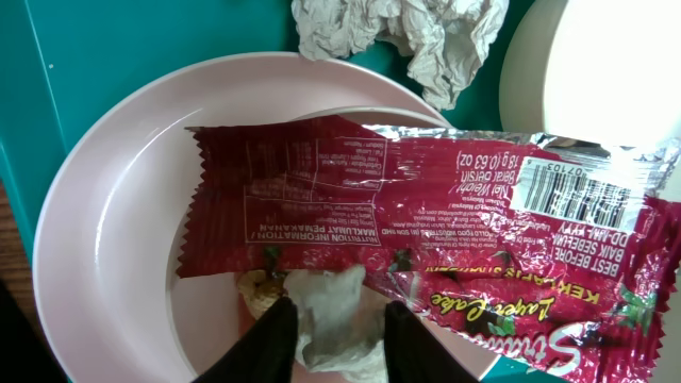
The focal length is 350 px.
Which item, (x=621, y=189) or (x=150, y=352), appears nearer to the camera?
(x=621, y=189)

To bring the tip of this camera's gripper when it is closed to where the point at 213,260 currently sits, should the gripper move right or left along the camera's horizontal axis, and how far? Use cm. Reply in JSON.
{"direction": "left", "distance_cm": 2.8}

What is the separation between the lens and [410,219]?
0.320 ft

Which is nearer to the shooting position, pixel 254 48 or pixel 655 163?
pixel 655 163

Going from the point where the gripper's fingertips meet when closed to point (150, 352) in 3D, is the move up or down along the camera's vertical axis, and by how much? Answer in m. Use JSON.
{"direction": "down", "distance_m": 0.037}

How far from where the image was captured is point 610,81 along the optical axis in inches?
4.17

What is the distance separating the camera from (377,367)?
10.5cm

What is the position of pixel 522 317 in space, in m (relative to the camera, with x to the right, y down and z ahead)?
(0.054, 0.037, 0.102)

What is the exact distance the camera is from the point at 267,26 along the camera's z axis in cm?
13.3

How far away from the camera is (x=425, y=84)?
11.9 cm

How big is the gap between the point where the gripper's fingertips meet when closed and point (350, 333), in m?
0.007

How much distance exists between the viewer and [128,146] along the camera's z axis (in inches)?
4.84

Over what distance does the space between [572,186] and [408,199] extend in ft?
0.155

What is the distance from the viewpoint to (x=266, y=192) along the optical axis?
0.279 feet

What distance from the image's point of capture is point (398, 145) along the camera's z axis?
0.090 meters

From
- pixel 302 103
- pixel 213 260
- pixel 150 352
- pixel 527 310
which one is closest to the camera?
pixel 213 260

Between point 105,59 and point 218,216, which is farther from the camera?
point 105,59

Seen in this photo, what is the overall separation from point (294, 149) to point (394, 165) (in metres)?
0.026

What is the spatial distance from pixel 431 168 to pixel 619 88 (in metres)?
0.070

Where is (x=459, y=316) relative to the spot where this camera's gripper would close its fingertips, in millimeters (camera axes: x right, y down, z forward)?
(36, 3, 6)

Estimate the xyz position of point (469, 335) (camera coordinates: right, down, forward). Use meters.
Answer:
(0.038, 0.042, 0.101)

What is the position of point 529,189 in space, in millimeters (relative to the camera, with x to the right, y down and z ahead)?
(54, -1, 99)

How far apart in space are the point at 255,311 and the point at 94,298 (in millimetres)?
66

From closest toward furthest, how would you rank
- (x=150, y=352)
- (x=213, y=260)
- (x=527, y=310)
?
(x=213, y=260) < (x=527, y=310) < (x=150, y=352)

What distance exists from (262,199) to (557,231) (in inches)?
3.33

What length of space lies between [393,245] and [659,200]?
0.073 meters

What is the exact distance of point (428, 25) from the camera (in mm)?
112
